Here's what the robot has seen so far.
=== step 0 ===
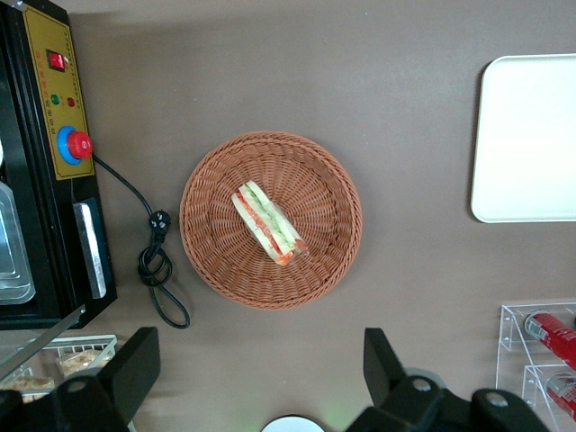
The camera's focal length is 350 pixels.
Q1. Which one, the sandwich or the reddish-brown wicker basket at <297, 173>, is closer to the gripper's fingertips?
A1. the sandwich

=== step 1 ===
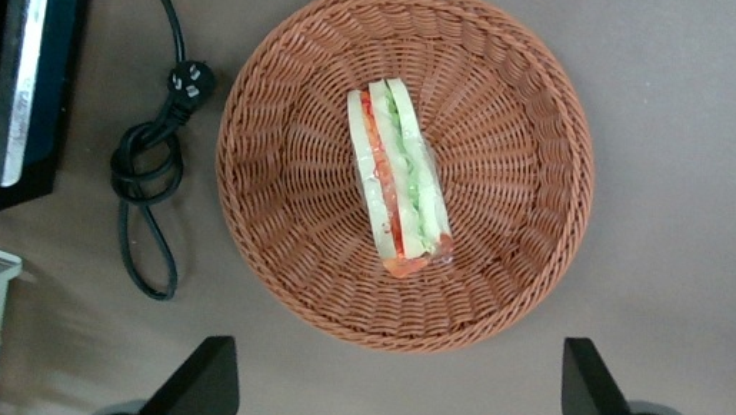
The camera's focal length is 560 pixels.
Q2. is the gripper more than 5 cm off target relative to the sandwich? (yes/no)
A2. no

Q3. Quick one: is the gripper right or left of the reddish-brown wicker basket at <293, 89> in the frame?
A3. right

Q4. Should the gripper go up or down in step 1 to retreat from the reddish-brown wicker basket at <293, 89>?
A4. down

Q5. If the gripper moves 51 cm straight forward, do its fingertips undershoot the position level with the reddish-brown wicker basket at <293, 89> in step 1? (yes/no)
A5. no

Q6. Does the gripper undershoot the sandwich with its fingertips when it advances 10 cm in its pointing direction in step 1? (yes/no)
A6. yes

